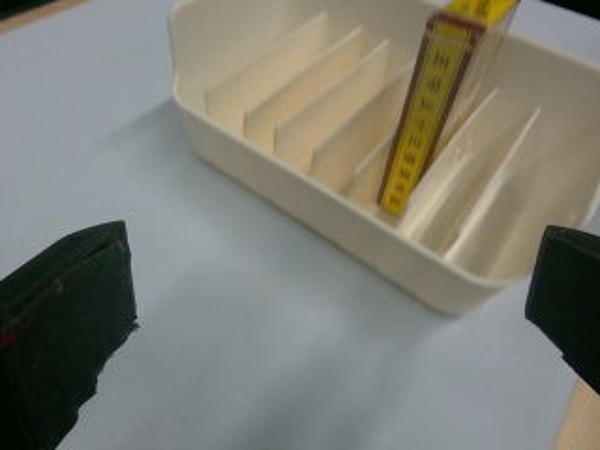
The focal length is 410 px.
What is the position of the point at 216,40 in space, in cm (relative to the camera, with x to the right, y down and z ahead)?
(-5.4, -12.0, 26.2)

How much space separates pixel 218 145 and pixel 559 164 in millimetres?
209

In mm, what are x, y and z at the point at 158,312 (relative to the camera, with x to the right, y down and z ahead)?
(-76, 47, 218)

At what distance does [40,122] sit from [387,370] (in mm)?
294

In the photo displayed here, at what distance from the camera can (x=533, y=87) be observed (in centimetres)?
24.6

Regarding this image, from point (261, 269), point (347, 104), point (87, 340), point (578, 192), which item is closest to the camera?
point (87, 340)

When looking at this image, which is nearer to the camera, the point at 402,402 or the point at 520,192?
the point at 402,402

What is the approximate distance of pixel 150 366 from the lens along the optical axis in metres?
0.200

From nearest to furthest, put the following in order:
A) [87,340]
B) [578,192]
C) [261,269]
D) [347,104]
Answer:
[87,340] < [578,192] < [261,269] < [347,104]

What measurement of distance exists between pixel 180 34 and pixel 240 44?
0.054 metres

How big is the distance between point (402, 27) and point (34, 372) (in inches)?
11.13

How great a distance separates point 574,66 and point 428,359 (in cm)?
18.1

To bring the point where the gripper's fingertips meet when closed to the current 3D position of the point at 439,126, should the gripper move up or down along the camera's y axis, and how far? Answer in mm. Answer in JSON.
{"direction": "up", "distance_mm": 57}

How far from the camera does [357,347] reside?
21.6cm

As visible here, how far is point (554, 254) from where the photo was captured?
83mm

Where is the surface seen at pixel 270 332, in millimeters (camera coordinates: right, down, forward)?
(-16, 57, 216)

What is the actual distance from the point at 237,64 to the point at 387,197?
14.1 cm

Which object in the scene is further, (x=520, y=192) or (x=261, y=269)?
(x=520, y=192)

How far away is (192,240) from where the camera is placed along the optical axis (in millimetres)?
246

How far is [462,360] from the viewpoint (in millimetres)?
216

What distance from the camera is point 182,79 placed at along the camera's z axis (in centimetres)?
25.2

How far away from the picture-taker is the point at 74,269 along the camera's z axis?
6.8 cm

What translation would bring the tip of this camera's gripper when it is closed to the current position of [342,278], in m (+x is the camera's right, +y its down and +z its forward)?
(0.017, 0.024, 0.126)

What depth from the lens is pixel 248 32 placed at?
11.11 inches

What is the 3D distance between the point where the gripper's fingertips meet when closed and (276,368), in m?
0.114

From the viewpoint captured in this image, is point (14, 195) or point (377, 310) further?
point (14, 195)

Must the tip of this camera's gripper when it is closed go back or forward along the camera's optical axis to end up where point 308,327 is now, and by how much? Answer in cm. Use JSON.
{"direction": "forward", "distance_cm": 10.6}
